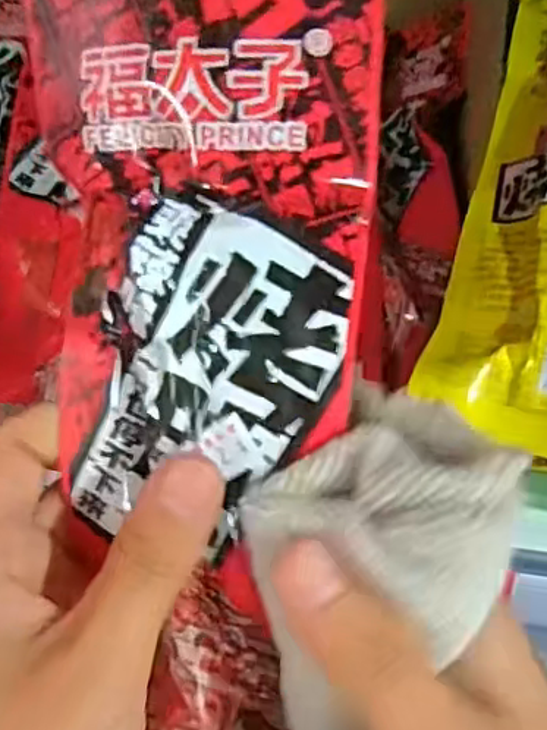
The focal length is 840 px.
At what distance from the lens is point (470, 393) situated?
279 millimetres

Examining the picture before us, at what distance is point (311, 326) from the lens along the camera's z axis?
186mm

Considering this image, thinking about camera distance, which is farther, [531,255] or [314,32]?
[531,255]

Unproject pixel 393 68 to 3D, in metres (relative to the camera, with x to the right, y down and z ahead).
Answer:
(0.059, -0.146, 0.427)

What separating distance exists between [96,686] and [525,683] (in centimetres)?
9.1

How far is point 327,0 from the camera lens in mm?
169

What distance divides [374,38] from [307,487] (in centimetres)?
9.3

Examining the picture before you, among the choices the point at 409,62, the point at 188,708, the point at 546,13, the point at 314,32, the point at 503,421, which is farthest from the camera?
the point at 409,62

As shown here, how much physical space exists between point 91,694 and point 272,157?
0.118 metres

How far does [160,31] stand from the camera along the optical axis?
0.173 m

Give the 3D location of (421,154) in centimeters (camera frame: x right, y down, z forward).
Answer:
(6.7, -9.6, 39.6)

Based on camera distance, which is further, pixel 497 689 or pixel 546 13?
pixel 546 13

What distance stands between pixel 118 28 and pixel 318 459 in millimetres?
101

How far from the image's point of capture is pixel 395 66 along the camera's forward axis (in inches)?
16.82

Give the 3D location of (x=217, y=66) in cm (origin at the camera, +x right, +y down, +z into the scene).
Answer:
(-1.1, -6.0, 17.1)

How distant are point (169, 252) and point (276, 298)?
2.5cm

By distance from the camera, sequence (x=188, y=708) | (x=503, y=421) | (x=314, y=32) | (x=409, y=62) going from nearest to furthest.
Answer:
(x=314, y=32) → (x=188, y=708) → (x=503, y=421) → (x=409, y=62)

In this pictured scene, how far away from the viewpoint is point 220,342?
187 mm

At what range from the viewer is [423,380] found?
0.279m

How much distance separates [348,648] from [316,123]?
0.106 meters

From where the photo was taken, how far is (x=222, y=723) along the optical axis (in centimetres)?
20.9

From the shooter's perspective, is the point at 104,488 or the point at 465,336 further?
the point at 465,336

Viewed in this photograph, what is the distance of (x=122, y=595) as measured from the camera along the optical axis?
0.584 ft
